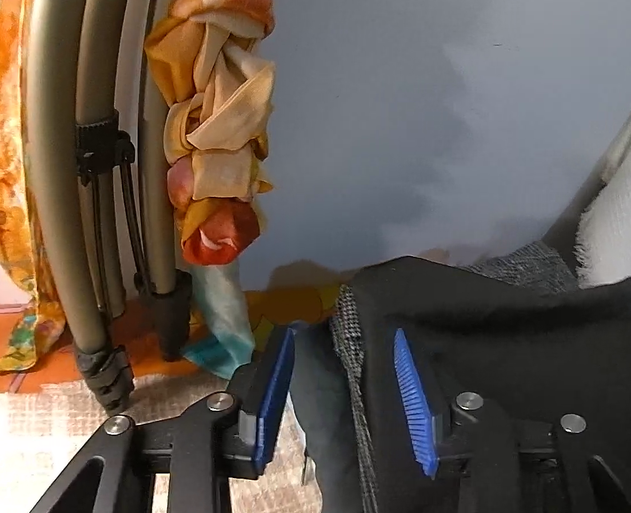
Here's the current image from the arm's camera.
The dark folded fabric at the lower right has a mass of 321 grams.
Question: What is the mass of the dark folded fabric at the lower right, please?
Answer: 321 grams

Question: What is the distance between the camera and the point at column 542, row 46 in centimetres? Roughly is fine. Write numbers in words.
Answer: nineteen centimetres

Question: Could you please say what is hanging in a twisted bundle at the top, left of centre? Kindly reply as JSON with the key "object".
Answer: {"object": "knotted orange and cream cloth"}

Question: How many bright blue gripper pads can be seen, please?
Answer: There are two bright blue gripper pads.

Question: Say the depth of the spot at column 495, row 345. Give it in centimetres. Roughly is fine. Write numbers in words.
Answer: fourteen centimetres

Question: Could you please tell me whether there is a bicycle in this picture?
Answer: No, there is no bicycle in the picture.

